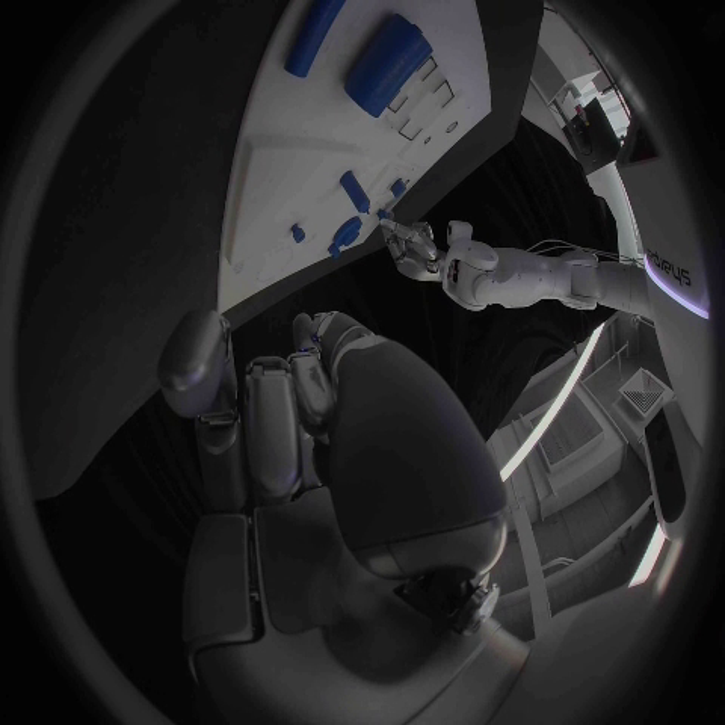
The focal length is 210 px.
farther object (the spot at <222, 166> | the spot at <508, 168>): spot at <508, 168>
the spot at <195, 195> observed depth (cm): 10.1
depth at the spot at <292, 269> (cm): 33.3
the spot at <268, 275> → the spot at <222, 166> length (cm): 18.4
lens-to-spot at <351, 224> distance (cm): 32.0
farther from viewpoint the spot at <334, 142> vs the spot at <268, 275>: spot at <268, 275>
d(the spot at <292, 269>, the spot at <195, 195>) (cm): 23.4
